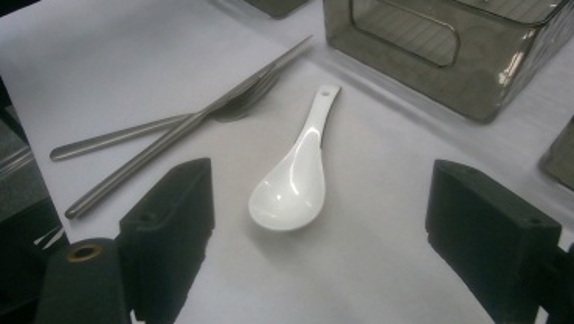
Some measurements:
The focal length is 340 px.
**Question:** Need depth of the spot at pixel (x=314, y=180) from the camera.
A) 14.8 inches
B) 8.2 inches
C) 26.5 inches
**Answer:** B

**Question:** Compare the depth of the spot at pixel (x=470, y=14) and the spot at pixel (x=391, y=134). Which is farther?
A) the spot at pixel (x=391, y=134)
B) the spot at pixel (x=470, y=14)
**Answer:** A

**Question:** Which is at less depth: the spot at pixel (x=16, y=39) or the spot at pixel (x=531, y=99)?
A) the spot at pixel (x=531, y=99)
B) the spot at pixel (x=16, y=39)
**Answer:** A

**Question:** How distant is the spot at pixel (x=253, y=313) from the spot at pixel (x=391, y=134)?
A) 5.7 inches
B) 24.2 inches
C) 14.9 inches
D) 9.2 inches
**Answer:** A

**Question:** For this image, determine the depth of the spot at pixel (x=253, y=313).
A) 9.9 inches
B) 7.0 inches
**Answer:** B

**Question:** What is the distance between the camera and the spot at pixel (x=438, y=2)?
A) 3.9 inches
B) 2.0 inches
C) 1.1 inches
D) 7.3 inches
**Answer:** D

